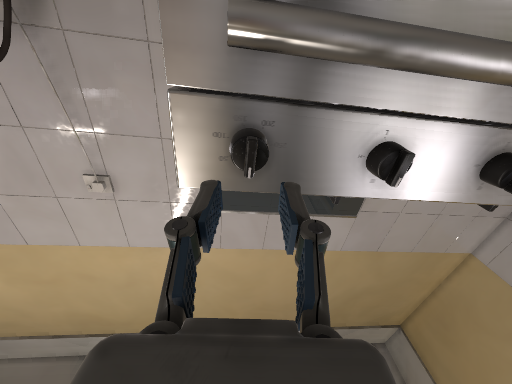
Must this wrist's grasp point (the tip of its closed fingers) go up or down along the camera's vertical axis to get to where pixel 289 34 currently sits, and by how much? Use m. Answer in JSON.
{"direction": "up", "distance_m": 0.090}

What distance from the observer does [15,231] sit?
1020 mm

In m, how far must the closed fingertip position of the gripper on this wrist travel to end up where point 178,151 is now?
0.109

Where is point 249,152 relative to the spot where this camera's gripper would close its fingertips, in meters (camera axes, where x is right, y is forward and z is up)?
(-0.002, 0.036, 0.043)

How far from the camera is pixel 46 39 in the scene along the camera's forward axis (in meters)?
0.638

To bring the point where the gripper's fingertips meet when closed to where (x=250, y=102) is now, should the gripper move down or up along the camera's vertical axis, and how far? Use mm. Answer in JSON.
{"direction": "up", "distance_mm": 90}

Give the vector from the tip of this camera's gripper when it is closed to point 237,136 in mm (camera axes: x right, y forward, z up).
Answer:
(-13, 48, 60)

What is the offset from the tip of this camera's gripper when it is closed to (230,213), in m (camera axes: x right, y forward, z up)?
(-0.129, 0.927, -0.102)

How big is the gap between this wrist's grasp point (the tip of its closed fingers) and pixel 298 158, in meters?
0.103

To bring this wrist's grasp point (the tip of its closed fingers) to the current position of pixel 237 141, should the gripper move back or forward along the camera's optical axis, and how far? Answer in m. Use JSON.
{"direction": "forward", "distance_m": 0.042}

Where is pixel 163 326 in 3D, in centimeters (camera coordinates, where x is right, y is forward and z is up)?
(-2.8, 6.2, -4.1)

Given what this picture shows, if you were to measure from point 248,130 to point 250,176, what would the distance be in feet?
0.138

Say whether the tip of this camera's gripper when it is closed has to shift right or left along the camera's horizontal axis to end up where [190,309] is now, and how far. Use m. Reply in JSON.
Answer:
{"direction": "left", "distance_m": 0.022}

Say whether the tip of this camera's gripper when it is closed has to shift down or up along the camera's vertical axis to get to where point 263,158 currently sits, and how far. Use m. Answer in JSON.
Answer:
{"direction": "up", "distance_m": 0.041}

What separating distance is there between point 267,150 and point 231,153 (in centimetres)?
3.3

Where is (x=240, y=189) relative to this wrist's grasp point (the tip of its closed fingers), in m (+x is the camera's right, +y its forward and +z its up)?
(-0.014, 0.094, 0.013)

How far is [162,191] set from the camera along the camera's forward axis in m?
0.962

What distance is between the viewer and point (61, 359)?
1.708m

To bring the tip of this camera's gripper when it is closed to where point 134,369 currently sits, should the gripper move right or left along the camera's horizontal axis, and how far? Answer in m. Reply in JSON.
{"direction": "left", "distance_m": 0.022}

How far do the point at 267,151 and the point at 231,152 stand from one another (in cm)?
3.2
